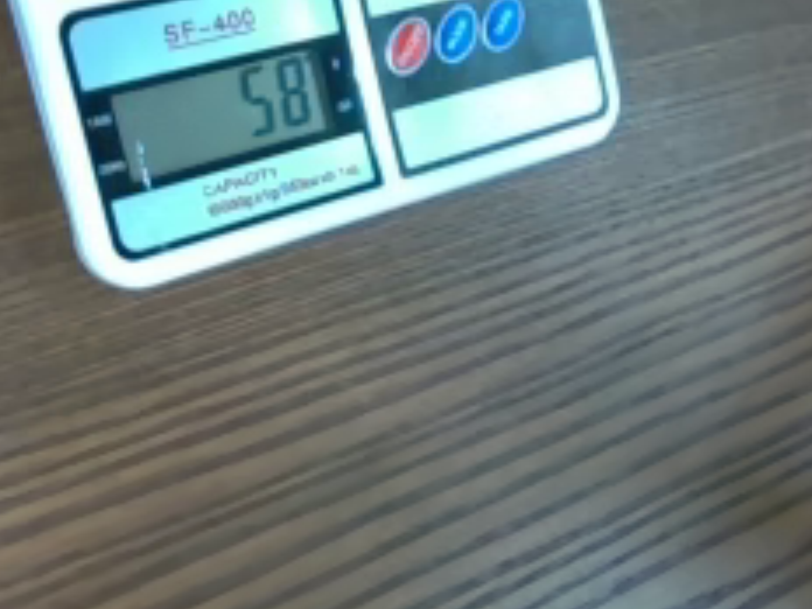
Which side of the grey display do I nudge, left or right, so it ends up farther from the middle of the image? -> Right
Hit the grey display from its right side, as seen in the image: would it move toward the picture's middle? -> No
